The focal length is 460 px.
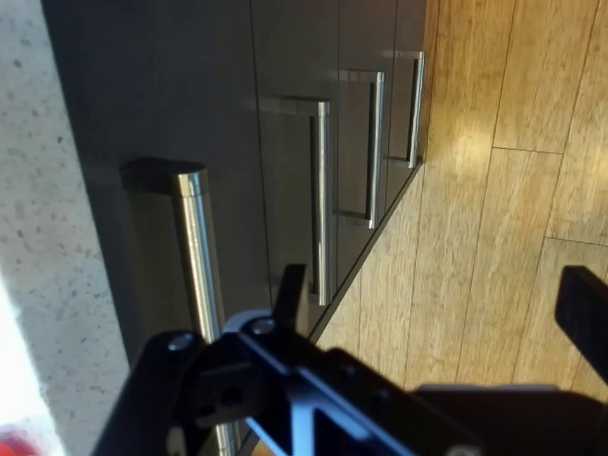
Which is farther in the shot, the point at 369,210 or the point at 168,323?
the point at 369,210

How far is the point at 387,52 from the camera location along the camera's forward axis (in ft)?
1.928

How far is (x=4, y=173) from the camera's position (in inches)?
5.41

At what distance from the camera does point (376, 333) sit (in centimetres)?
125.8

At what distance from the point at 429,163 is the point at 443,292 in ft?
1.092

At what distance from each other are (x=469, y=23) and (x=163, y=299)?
846 millimetres

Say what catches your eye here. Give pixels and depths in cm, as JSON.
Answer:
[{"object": "top drawer handle", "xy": [197, 253], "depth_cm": 21.2}]

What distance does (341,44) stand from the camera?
42.6cm

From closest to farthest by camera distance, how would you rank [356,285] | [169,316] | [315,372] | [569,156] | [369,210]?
1. [315,372]
2. [169,316]
3. [369,210]
4. [569,156]
5. [356,285]

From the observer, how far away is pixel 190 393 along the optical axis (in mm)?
100

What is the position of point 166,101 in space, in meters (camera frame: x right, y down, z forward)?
(-0.064, -0.059, 0.224)

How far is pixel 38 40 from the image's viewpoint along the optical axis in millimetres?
141

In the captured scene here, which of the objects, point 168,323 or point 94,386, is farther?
point 168,323

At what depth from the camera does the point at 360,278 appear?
1.203 m

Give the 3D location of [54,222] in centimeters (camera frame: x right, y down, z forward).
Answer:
(-7.9, -0.2, 15.5)

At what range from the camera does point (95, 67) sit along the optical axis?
184 mm

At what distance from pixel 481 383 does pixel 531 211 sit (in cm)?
50.0

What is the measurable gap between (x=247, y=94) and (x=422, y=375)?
113.6 cm
